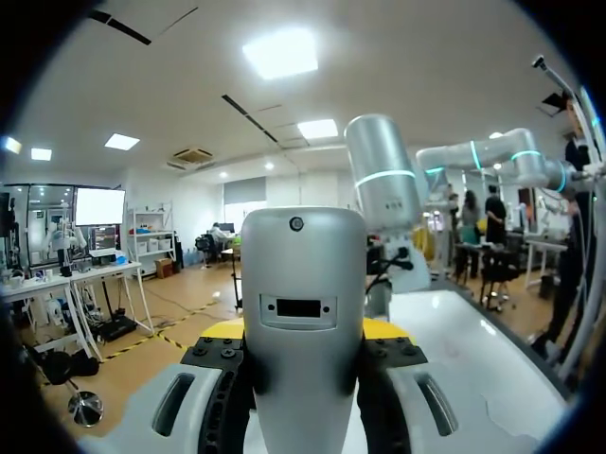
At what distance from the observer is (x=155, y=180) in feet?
12.011

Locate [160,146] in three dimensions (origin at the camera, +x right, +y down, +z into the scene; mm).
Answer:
(-2635, -1581, 2615)

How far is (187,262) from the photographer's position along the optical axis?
14.927ft

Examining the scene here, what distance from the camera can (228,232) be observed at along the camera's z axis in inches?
212.79

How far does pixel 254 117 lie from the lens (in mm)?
2511

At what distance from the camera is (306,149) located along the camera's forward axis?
12.583 ft

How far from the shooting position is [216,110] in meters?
2.102

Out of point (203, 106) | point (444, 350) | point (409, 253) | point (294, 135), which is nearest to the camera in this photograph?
point (409, 253)

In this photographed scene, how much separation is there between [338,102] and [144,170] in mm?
4335

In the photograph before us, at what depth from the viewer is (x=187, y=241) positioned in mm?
4597

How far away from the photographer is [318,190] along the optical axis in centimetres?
505.2

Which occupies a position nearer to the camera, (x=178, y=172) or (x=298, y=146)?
(x=298, y=146)

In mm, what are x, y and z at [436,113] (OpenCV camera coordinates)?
(1933, -1816, 2155)

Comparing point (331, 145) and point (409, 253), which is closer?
point (409, 253)

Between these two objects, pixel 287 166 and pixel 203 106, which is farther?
pixel 287 166

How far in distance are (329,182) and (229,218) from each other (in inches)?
117.43

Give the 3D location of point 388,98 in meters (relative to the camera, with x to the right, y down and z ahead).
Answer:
(1.070, -1.794, 2.050)

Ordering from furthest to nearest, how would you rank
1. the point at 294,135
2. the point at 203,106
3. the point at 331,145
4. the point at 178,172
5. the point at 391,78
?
the point at 178,172 → the point at 331,145 → the point at 294,135 → the point at 203,106 → the point at 391,78

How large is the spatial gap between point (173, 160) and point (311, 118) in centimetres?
306.3

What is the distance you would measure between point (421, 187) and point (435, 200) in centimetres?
169.4

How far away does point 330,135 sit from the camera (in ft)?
10.996

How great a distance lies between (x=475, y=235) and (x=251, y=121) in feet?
11.345

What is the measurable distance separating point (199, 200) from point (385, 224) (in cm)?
572.6
